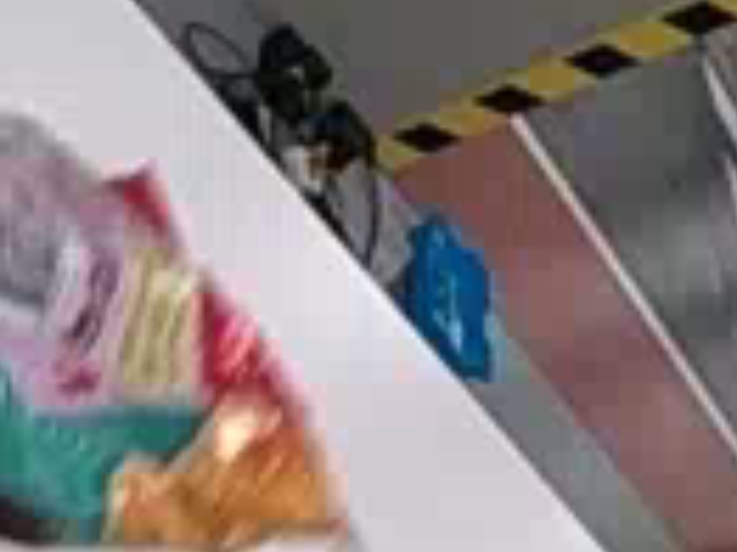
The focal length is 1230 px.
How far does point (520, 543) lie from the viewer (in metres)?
0.715

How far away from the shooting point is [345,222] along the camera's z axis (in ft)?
7.373

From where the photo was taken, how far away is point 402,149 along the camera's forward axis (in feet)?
8.307

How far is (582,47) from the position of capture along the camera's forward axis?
233.9 cm

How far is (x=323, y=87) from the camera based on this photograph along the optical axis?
2343mm

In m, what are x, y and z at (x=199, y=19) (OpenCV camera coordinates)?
(-0.304, -0.452, 2.146)

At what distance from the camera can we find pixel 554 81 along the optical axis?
2.395 m

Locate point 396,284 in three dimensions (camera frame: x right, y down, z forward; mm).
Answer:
(45, 17, 2370)

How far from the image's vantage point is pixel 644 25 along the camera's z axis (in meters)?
2.300

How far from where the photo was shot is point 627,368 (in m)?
3.656

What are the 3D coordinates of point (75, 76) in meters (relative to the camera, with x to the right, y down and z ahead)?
(-0.119, -0.081, 0.484)

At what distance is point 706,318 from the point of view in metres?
4.786
